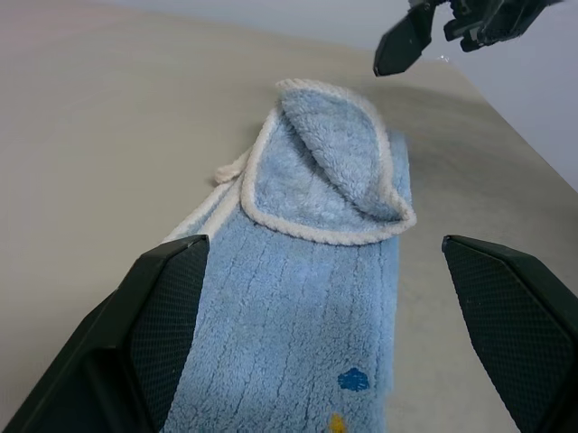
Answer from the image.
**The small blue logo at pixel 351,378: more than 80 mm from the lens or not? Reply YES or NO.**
YES

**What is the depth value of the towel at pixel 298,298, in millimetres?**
170

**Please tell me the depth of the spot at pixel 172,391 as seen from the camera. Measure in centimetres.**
7.5

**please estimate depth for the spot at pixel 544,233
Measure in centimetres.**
25.4

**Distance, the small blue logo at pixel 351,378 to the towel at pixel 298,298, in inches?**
1.7

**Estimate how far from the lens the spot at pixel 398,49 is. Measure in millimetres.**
231

